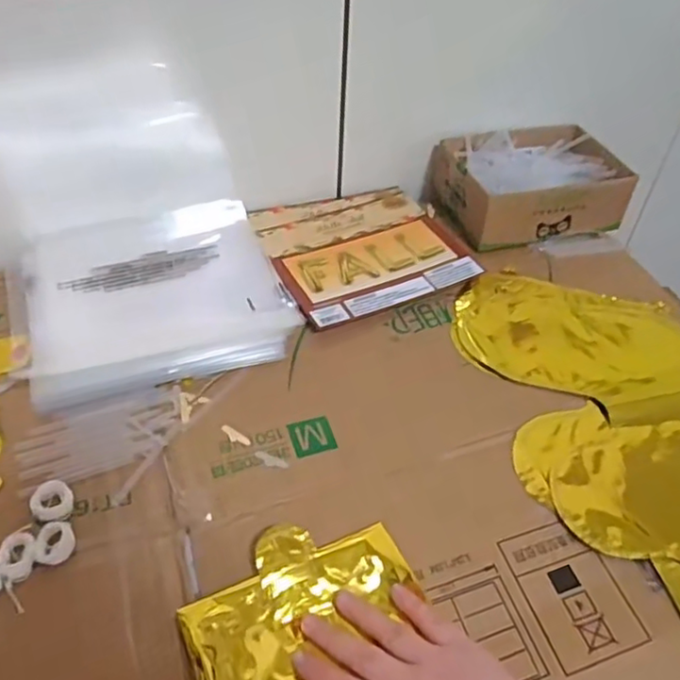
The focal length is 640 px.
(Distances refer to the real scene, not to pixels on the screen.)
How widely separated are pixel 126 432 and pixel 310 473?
14.8 cm

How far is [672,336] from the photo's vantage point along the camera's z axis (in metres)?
0.59

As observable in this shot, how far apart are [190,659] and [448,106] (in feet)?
2.99

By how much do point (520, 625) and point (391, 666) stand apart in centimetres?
9.3

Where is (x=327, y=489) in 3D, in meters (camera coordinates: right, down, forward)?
(-0.009, 0.112, 0.481)

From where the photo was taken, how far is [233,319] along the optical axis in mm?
570

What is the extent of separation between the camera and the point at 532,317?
615 mm

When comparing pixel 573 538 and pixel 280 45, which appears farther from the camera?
pixel 280 45

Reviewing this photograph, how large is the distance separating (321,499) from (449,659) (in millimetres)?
139

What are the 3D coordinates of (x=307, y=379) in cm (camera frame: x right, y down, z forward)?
(-2.7, 3.4, 54.7)

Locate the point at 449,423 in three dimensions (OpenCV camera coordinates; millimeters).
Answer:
(89, 68, 521)

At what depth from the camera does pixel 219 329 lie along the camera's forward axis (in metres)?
0.56

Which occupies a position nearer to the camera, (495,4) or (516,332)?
(516,332)

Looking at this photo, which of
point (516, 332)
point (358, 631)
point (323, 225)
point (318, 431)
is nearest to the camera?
point (358, 631)

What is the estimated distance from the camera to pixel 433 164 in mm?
734

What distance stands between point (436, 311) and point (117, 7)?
38.4 centimetres

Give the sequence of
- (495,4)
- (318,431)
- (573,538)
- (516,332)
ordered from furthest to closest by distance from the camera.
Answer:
(495,4) → (516,332) → (318,431) → (573,538)

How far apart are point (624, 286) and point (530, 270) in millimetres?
121

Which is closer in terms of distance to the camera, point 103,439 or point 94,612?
point 94,612

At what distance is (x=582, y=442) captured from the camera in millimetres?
515

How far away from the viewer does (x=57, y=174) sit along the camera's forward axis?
588 mm

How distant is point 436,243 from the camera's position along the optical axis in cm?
66.8

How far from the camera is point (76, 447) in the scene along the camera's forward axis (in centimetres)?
48.9
